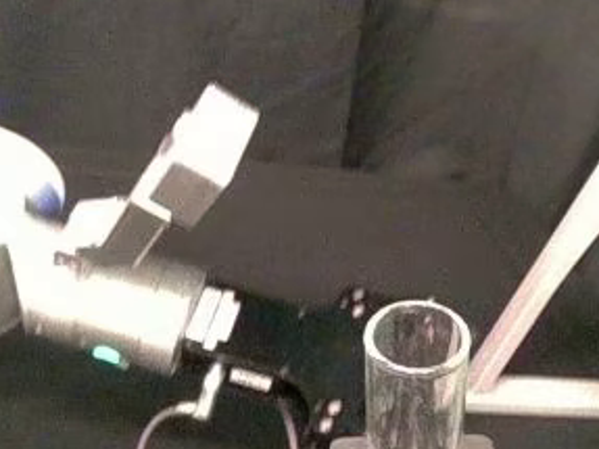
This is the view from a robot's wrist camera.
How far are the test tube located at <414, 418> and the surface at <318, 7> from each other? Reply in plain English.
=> My estimate is 66.1 centimetres.
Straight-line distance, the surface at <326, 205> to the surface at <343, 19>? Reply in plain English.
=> They're about 17.8 centimetres apart.
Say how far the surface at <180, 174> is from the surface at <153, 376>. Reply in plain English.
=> Close to 27.1 centimetres.
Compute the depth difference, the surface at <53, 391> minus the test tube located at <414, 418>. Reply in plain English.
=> My estimate is 37.8 centimetres.
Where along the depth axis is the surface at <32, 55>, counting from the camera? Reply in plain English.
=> It's 77.9 centimetres away.
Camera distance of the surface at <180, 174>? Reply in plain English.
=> Depth: 31.5 centimetres.
